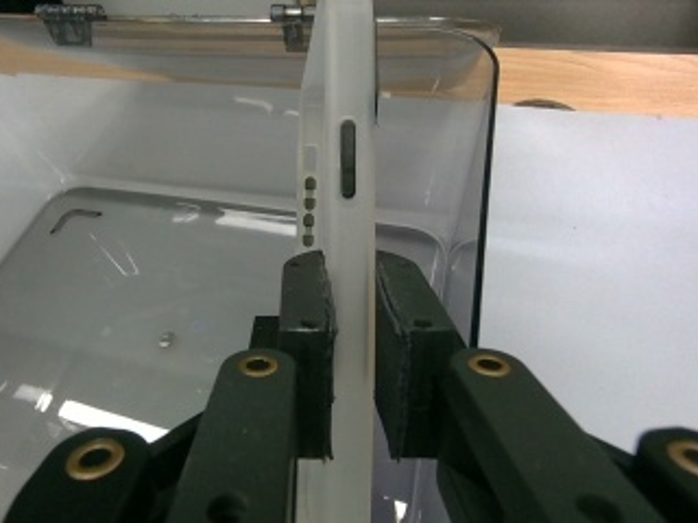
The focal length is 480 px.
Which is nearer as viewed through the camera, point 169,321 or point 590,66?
point 169,321

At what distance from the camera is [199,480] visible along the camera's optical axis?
48 millimetres

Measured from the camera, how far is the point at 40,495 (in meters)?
0.05

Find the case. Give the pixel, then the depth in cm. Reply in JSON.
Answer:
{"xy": [341, 164], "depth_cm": 8.7}

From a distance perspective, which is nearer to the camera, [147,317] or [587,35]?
[147,317]

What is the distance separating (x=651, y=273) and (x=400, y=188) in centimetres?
11.7

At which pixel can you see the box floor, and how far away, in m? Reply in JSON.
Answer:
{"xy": [66, 327], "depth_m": 0.209}

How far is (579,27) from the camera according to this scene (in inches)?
55.63

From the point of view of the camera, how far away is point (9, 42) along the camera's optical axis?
0.637 ft

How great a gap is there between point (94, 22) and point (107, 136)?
0.370 ft

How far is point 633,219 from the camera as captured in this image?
0.23 meters

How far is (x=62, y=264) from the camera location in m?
0.23

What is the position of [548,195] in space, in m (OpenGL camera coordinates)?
(0.098, 0.033, -0.243)

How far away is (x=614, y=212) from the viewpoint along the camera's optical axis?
235 mm

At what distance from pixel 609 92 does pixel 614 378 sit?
213 mm

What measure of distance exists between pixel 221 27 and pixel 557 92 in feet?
0.78

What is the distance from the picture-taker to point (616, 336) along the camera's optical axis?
197 millimetres

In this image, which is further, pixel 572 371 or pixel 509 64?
pixel 509 64

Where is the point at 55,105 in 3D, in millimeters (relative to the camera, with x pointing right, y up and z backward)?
(-171, 91, -260)
